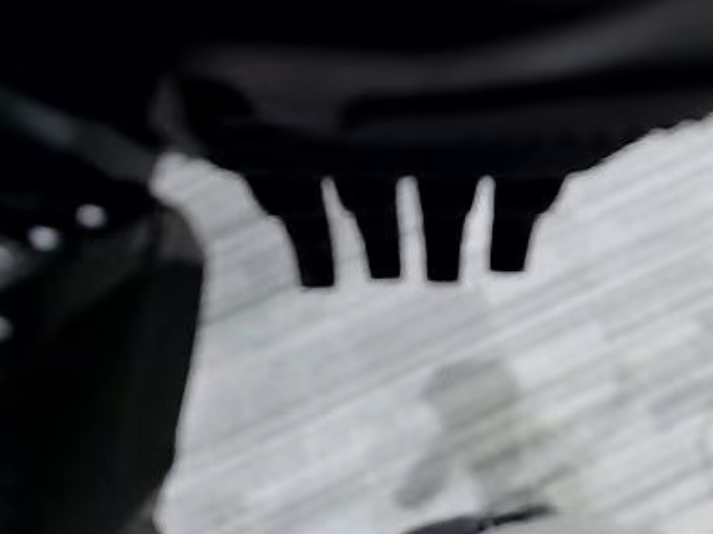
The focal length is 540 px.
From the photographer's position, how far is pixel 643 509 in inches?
21.13

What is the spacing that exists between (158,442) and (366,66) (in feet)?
0.244

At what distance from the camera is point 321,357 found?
25.94 inches

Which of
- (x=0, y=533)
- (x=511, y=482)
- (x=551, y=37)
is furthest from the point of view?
(x=511, y=482)

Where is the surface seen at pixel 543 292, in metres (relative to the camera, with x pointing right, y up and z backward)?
(0.221, -0.030, -0.619)

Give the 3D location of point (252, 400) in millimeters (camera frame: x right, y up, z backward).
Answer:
(-121, -160, -669)

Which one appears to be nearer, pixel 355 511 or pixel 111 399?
pixel 111 399

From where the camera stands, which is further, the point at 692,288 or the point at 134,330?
the point at 692,288

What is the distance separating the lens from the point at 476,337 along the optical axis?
623mm

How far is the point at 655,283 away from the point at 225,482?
1.802ft

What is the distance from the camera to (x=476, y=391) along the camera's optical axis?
0.607 metres

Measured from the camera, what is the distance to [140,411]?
9.0cm

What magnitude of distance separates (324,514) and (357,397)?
0.132 metres

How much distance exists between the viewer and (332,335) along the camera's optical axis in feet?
2.173

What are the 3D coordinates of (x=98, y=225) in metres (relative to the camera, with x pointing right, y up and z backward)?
(-0.031, 0.005, -0.073)

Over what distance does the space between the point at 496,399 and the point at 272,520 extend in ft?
0.939

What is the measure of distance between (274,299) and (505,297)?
0.282m

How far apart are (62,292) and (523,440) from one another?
0.591 m

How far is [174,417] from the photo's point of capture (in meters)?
0.102

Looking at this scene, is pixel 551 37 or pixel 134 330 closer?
pixel 551 37

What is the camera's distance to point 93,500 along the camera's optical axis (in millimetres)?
88

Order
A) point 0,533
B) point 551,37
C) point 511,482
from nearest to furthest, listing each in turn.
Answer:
1. point 551,37
2. point 0,533
3. point 511,482

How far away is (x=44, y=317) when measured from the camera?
2.68 inches
